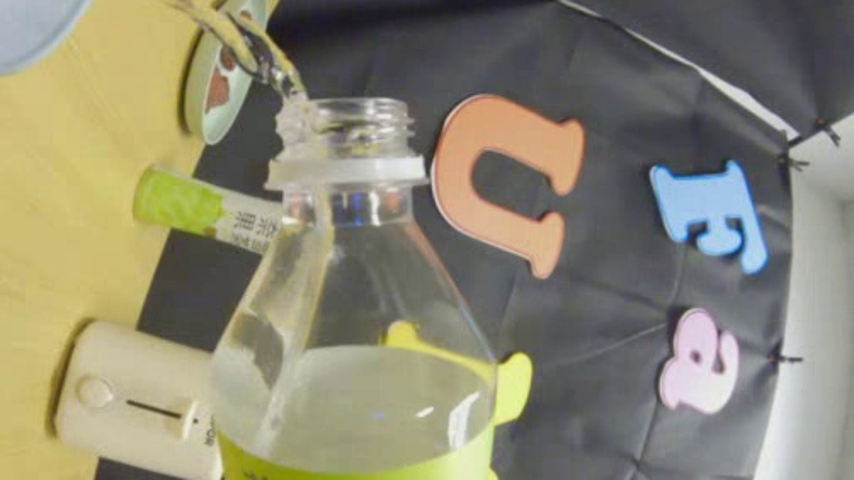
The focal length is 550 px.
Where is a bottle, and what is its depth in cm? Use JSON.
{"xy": [347, 368], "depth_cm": 10.1}
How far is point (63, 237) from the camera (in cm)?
38.0
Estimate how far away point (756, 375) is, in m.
1.02
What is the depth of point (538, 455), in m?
0.83
